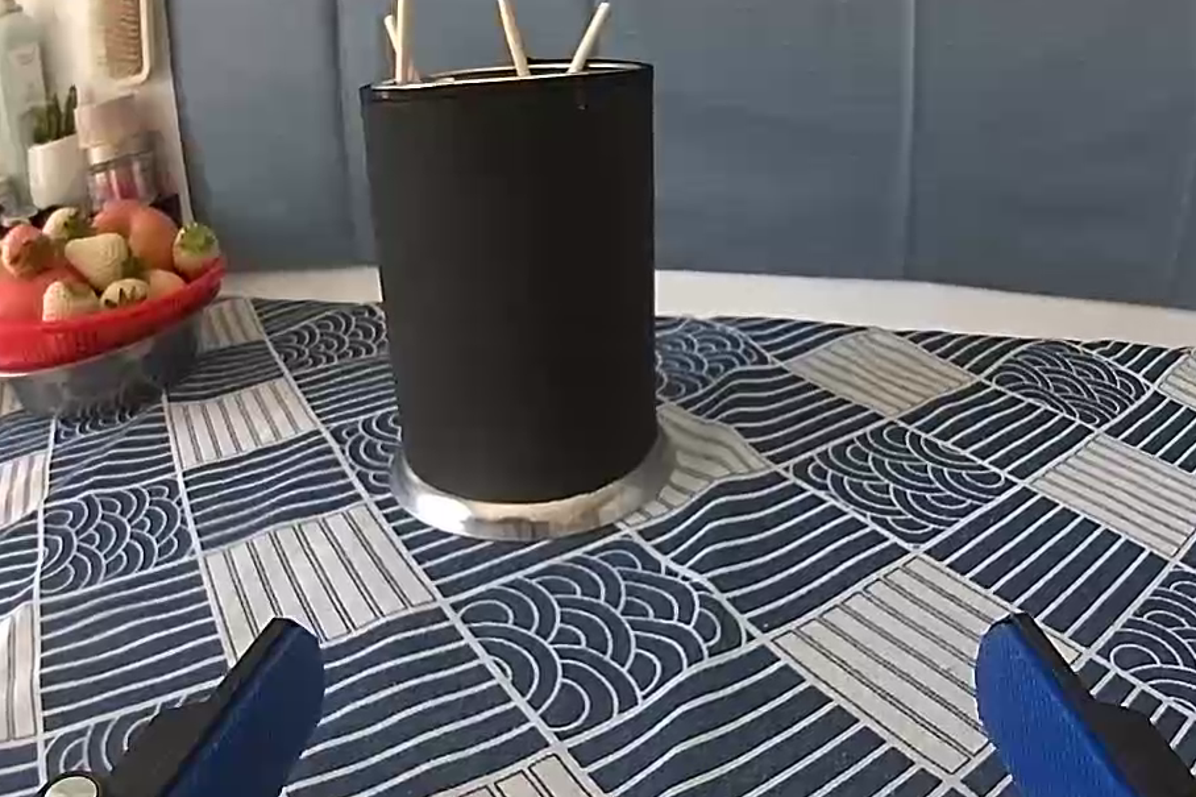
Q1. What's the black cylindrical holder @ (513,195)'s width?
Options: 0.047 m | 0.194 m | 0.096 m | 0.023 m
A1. 0.096 m

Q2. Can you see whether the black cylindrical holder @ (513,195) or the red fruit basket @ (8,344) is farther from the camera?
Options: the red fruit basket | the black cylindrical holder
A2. the red fruit basket

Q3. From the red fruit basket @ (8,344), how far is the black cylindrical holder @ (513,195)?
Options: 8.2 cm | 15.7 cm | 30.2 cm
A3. 30.2 cm

